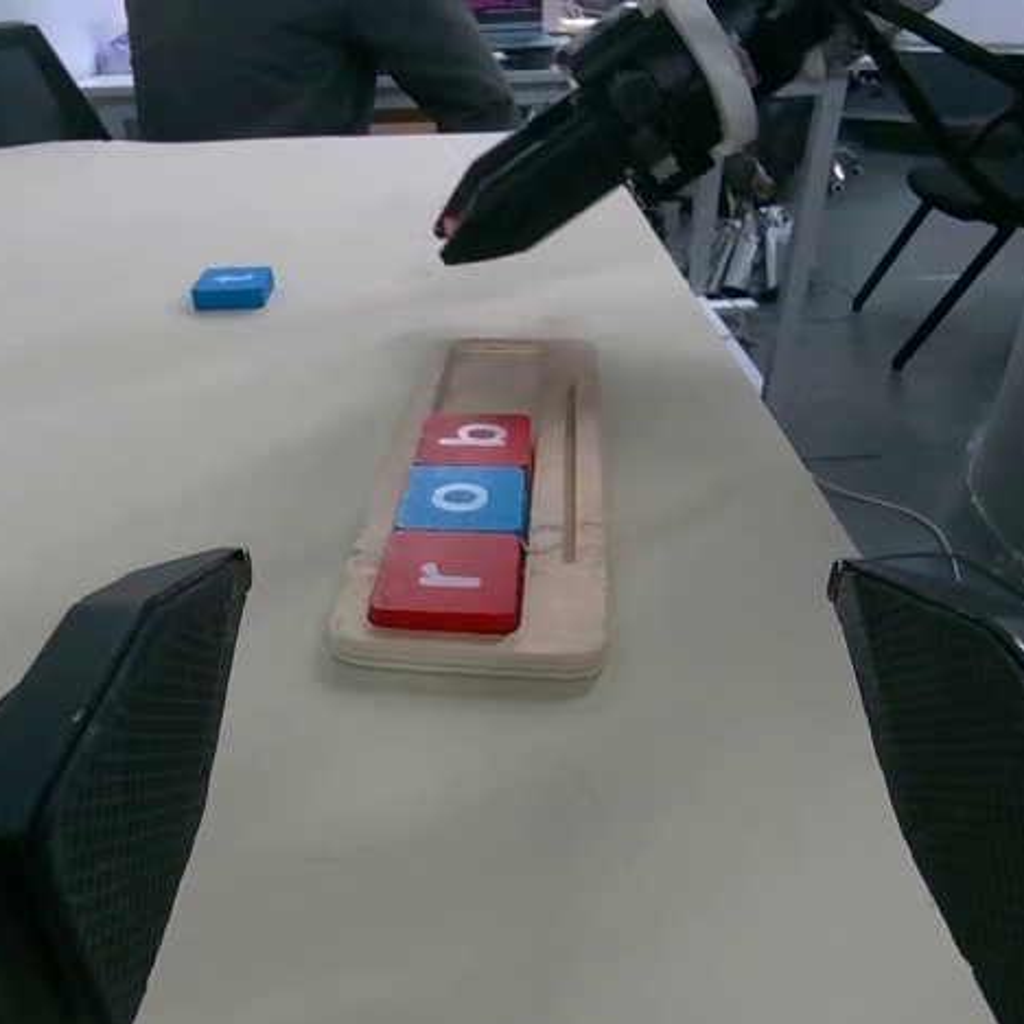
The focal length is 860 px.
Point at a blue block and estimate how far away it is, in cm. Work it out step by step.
Location: (447, 497)
Edges: (404, 497), (527, 501)
Size in pixels = sqrt((527 - 404)^2 + (501 - 497)^2) = 123 px
Physical size: about 3.0 cm
Distance from the camera = focal length * physical size / size in pixels = 860 * 3.0 / 123 = 21.0 cm
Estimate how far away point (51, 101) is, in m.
1.044
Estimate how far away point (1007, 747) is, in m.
0.069
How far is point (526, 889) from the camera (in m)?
0.136
